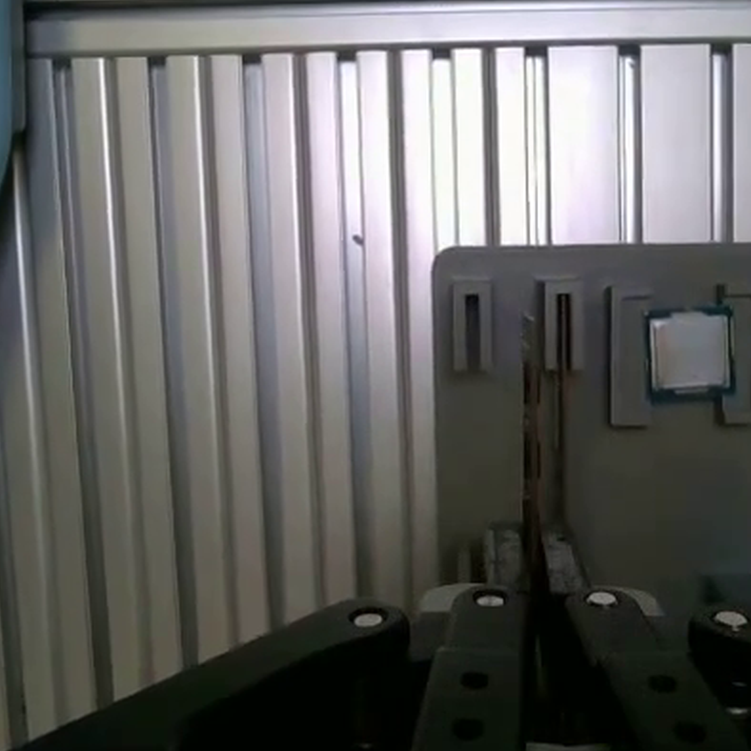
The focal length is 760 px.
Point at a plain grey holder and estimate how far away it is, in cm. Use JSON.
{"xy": [683, 488], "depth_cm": 32.3}
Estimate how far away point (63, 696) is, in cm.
33.3
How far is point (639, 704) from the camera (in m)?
0.082
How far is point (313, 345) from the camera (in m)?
0.323
